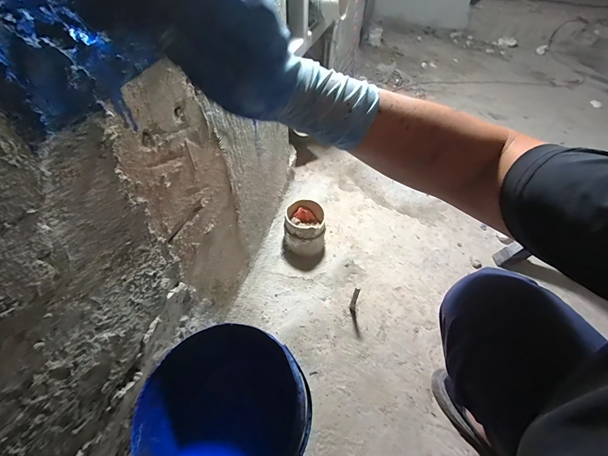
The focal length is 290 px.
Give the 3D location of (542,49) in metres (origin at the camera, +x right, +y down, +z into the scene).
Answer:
(1.559, -1.165, 1.914)

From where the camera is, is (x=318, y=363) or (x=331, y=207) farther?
(x=331, y=207)

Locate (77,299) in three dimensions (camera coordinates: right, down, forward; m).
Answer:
(-0.213, 0.068, 0.276)

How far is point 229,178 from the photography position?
1.719ft

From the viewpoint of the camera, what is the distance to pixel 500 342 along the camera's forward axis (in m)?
0.34

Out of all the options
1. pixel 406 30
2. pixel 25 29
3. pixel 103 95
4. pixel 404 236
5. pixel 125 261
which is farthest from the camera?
pixel 406 30

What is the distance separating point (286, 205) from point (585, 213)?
78.3 cm

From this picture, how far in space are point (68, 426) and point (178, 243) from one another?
0.22 m

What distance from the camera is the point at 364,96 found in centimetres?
23.6

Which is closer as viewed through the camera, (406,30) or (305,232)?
(305,232)

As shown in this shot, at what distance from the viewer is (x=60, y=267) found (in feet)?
0.82

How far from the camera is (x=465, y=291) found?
362mm

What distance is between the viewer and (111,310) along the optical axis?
1.040ft

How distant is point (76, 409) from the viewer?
30.0cm

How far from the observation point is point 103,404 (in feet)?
1.09

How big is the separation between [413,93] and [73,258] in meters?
1.70

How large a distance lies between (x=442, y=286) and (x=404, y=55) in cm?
166.3

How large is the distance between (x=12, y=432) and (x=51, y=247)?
159 millimetres

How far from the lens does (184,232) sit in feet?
1.40

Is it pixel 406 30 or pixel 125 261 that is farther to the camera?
pixel 406 30

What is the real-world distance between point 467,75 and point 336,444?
1983 mm

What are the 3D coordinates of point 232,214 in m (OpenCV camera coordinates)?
(-0.139, -0.027, 0.571)

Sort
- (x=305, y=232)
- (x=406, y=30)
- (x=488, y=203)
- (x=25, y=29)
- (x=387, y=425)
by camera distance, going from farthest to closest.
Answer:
(x=406, y=30) > (x=305, y=232) > (x=387, y=425) > (x=488, y=203) > (x=25, y=29)
